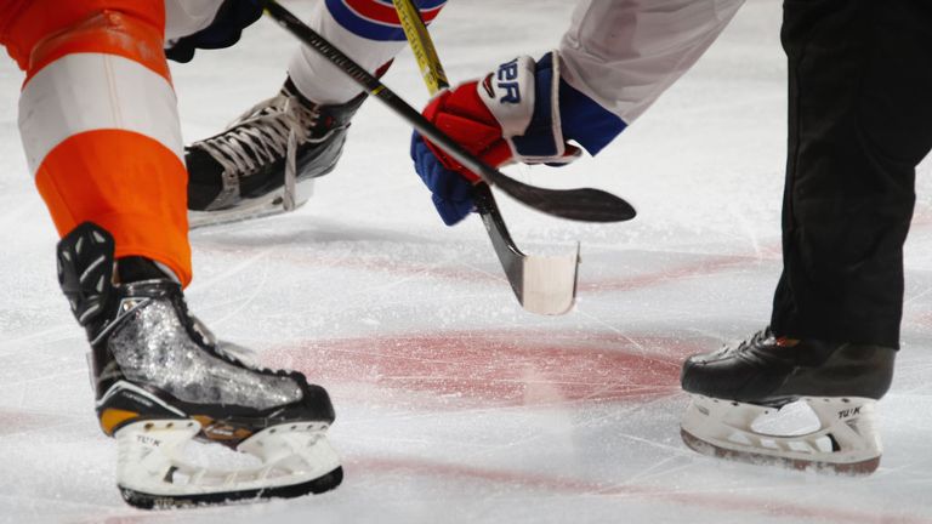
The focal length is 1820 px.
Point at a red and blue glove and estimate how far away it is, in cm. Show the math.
Position in the image: (494, 130)
Edges: (426, 183), (557, 77)
Apparent size = √((557 - 426)² + (183 - 77)²) = 169 px
Physical size ≈ 23.2 cm
Depth = focal length · physical size / apparent size = 1820 · 23.2 / 169 = 249.8 cm
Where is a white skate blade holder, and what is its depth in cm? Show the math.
Position in the image: (220, 485)
Edges: (118, 466), (339, 461)
Apparent size = √((339 - 118)² + (466 - 461)²) = 221 px
Physical size ≈ 22.6 cm
Depth = focal length · physical size / apparent size = 1820 · 22.6 / 221 = 186.1 cm
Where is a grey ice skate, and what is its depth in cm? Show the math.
Position in the image: (265, 159)
Edges: (189, 205), (364, 98)
Apparent size = √((364 - 189)² + (205 - 98)²) = 205 px
Physical size ≈ 32.4 cm
Depth = focal length · physical size / apparent size = 1820 · 32.4 / 205 = 287.6 cm
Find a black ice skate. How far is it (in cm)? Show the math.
Position in the image: (187, 389)
Edges: (58, 263), (303, 494)
Apparent size = √((303 - 58)² + (494 - 263)²) = 337 px
Physical size ≈ 34.2 cm
Depth = focal length · physical size / apparent size = 1820 · 34.2 / 337 = 184.7 cm
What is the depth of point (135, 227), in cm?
183.6
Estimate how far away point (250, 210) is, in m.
2.926
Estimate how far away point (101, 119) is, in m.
1.855
